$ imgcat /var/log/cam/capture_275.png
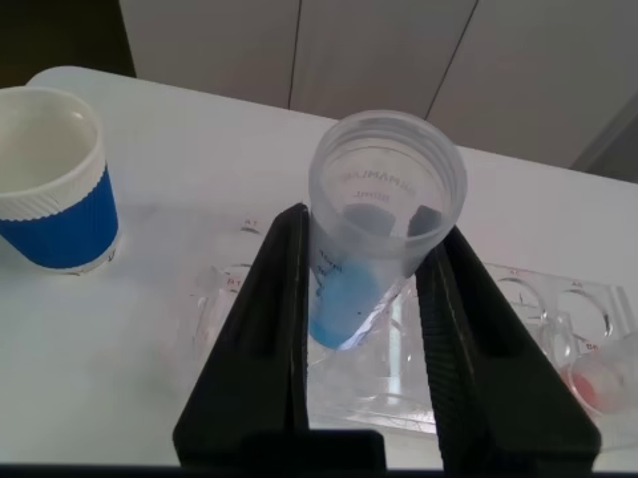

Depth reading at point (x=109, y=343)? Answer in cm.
25.1
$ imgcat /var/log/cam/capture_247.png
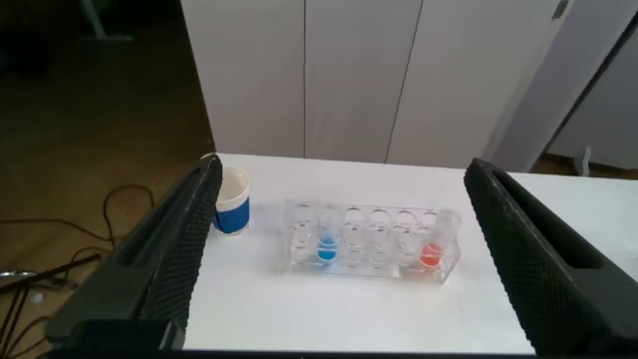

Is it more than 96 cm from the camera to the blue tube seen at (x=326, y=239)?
No
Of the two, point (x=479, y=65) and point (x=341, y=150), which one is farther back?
point (x=341, y=150)
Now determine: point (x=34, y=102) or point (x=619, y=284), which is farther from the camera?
point (x=34, y=102)
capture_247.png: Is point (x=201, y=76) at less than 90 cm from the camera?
No
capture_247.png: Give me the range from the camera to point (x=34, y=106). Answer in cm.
215.0
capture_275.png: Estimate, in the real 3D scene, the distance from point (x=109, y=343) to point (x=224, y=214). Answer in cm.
11.4
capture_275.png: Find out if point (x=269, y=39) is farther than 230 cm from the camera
No
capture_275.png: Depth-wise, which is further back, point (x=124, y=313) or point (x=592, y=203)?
point (x=592, y=203)
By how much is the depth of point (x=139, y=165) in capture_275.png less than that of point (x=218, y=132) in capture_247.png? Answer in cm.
102.0
